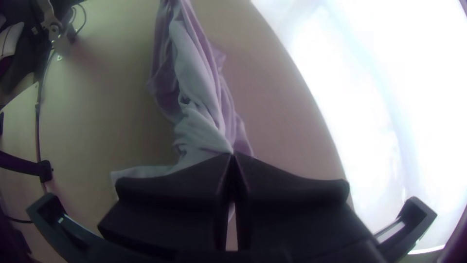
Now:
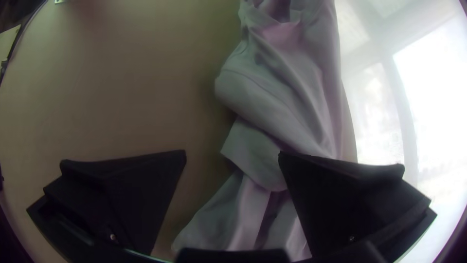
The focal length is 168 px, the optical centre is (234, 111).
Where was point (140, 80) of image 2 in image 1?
[125, 80]
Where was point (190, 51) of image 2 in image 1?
[146, 57]
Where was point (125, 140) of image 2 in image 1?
[124, 108]
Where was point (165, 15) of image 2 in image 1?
[127, 44]
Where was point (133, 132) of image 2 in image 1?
[127, 104]
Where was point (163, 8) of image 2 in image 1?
[125, 40]
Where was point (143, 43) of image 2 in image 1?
[121, 63]
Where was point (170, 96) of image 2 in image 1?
[141, 82]
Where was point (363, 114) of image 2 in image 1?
[317, 53]
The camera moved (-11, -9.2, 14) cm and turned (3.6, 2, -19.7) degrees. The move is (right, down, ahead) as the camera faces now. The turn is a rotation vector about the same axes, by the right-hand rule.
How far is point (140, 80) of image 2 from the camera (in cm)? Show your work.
Same point in image 1: (125, 80)
Lens distortion: too large to triangulate
Estimated depth ≈ 16.2 cm
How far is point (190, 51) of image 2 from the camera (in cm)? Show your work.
Same point in image 1: (146, 57)
Lens distortion: too large to triangulate
Estimated depth ≈ 20.2 cm
